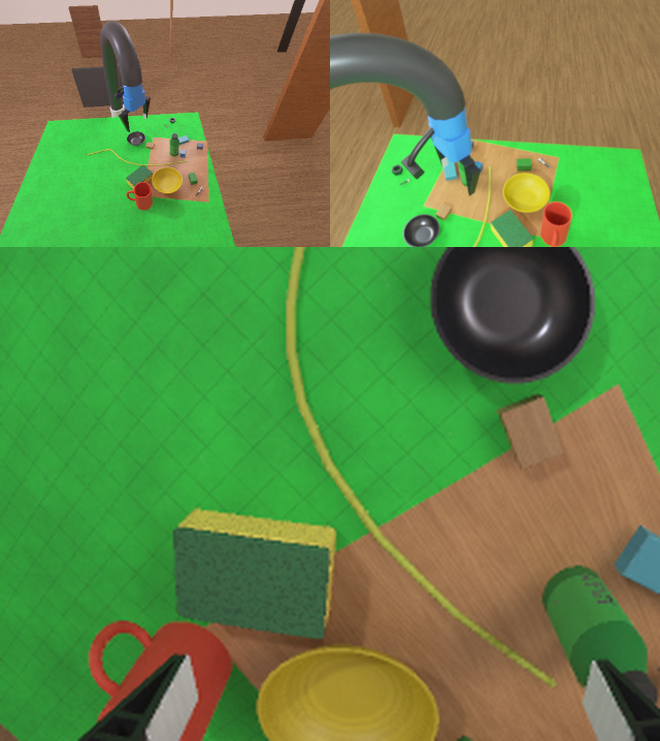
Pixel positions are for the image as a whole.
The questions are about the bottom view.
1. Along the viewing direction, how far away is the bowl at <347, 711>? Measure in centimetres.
43.4 centimetres.
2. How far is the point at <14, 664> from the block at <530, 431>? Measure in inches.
21.1 inches.
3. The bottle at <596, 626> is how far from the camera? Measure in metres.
0.297 metres.
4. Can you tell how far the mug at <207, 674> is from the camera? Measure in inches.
15.3 inches.
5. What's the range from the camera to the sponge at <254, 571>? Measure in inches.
14.1 inches.
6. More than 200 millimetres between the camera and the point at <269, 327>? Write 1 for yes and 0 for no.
1
